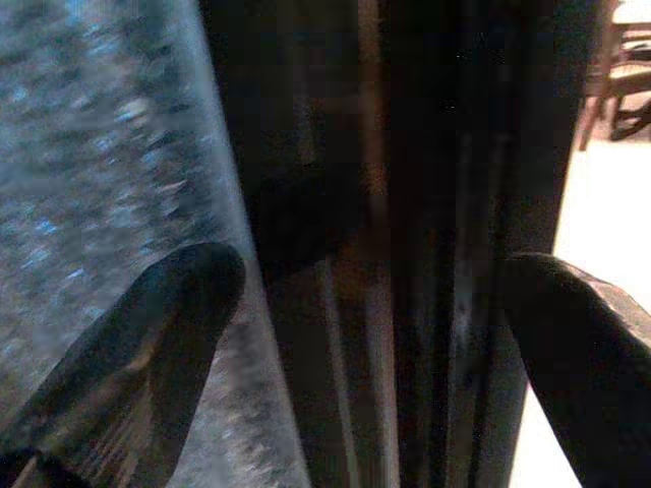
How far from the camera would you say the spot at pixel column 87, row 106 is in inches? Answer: 3.3 inches
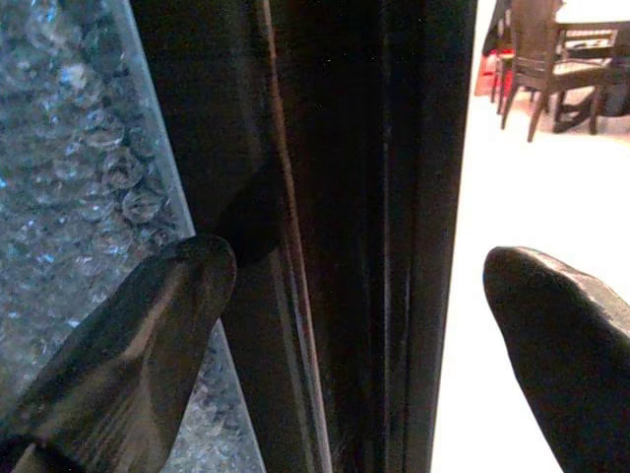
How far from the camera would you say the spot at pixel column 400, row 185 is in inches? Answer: 4.7 inches
